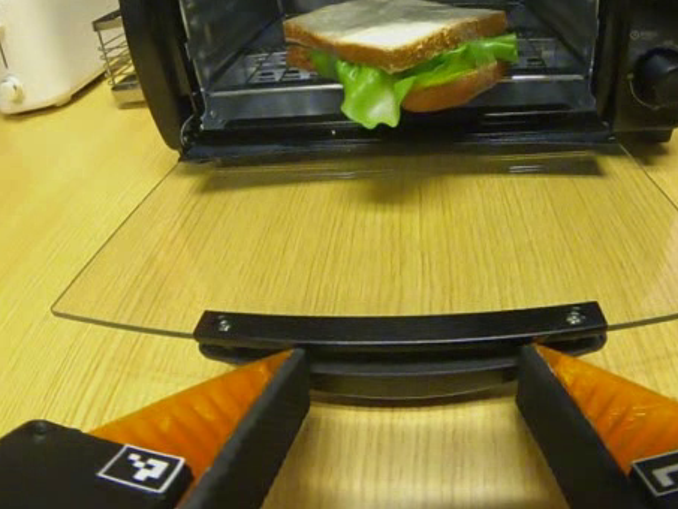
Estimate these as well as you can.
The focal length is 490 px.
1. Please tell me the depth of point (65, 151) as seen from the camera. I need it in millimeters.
353 mm
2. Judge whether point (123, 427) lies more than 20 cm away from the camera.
no
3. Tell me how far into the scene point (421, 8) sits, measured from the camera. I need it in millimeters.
240 mm
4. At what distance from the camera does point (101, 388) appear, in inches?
7.1 in
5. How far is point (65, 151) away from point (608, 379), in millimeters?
410 mm
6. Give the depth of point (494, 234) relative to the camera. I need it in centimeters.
21.6 cm
